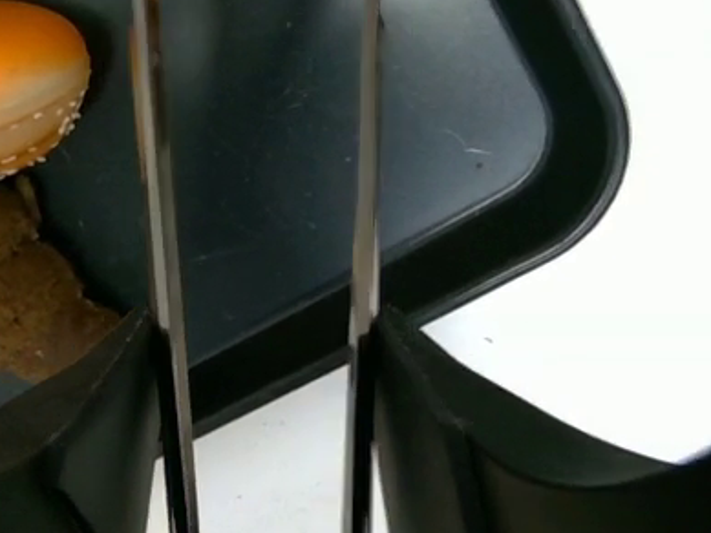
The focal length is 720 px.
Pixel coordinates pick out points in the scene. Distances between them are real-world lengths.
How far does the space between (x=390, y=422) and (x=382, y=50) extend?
0.438 ft

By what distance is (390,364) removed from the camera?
0.401 ft

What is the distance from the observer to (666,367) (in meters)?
0.28

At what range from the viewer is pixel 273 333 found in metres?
0.26

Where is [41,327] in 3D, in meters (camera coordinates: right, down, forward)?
(-0.098, 0.019, 0.217)

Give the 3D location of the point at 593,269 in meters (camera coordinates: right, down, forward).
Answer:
(0.081, 0.000, 0.256)

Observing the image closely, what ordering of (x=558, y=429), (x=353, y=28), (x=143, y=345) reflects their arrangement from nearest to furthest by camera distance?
1. (x=558, y=429)
2. (x=143, y=345)
3. (x=353, y=28)

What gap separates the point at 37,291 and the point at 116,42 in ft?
0.27

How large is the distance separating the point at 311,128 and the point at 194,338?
89 millimetres

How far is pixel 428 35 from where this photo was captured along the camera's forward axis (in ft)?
0.72

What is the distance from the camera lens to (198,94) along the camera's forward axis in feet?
0.73

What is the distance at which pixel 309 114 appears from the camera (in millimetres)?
227

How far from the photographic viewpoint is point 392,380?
0.12m

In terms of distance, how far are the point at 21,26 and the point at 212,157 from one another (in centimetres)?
7.3

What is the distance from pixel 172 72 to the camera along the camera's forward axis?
0.718ft

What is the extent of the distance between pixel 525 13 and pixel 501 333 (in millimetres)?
111

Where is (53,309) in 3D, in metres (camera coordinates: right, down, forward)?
(-0.095, 0.014, 0.220)

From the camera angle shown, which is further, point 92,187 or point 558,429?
point 92,187

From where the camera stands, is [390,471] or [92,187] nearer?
[390,471]

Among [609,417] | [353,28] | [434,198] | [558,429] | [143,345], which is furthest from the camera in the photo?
[609,417]

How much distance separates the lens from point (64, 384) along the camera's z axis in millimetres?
97

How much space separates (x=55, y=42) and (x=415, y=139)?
11.3 cm

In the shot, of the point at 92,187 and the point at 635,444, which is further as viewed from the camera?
the point at 635,444
